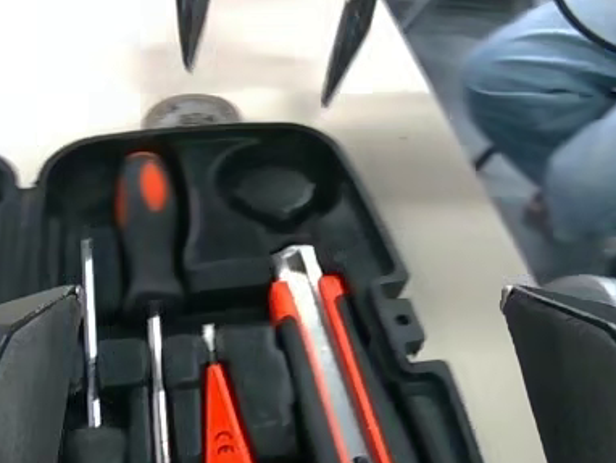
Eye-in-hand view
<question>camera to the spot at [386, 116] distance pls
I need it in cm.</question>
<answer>36.1 cm</answer>
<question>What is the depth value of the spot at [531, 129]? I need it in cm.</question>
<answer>103.8 cm</answer>
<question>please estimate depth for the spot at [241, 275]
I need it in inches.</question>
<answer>9.9 in</answer>
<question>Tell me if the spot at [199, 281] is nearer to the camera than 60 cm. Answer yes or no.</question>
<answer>Yes</answer>
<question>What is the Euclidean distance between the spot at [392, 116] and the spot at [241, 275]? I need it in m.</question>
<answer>0.154 m</answer>
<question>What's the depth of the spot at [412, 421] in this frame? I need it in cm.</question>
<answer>21.1 cm</answer>
